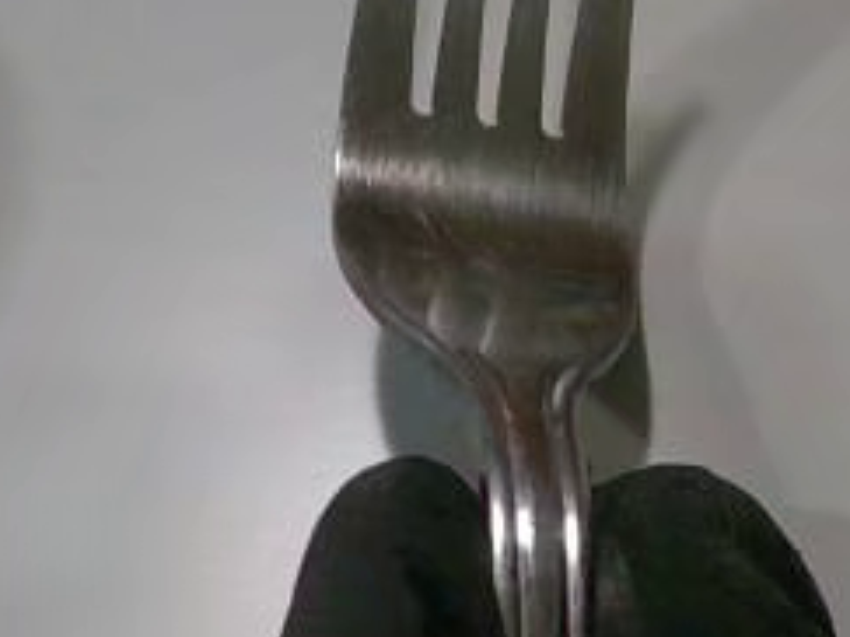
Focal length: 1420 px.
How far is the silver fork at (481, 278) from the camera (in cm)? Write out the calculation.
True span ≈ 2.3 cm
Edge pixels: (346, 275), (636, 283)
Span in pixels = sqrt((636 - 346)^2 + (283 - 275)^2) = 290 px
Depth = focal length * true span / span in pixels = 1420 * 2.3 / 290 = 11.3 cm
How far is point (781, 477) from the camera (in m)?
0.114
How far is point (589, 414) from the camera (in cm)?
12.0
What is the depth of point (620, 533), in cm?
9.0
